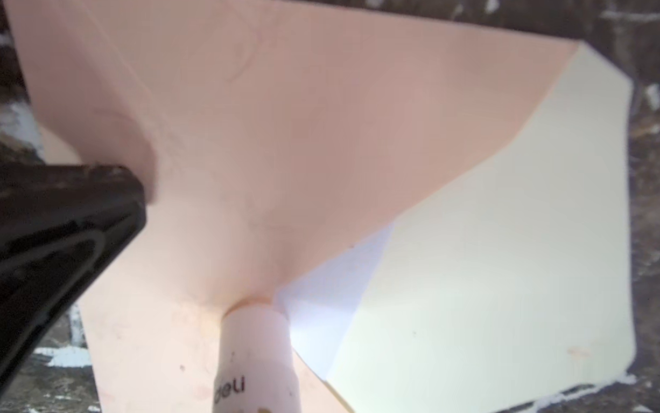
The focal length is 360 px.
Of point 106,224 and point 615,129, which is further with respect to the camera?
point 615,129

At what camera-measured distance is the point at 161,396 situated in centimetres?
13.1

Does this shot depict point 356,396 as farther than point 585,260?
Yes

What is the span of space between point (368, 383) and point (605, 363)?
0.092 m

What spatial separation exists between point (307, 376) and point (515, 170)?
0.094m

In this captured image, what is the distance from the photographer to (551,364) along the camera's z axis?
15.9cm

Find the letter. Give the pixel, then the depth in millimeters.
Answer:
[332, 300], 118 millimeters

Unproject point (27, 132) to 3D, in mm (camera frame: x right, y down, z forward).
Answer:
(-70, -16, 72)

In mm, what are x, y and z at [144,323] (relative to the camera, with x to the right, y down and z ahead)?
(-62, 36, 109)

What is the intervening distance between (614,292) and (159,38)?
6.12 inches

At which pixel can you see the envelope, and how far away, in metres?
(272, 121), 0.083 metres

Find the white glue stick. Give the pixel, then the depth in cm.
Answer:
[257,389], 8.9 cm

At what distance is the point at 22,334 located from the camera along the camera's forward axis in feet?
0.202

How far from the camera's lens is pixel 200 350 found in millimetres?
120

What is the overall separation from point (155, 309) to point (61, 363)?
1.84 inches

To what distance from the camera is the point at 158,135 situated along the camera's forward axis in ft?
0.258

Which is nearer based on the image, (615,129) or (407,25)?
(407,25)

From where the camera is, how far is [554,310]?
0.140 metres

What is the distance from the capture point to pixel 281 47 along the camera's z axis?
76 millimetres

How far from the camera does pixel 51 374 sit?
0.378ft
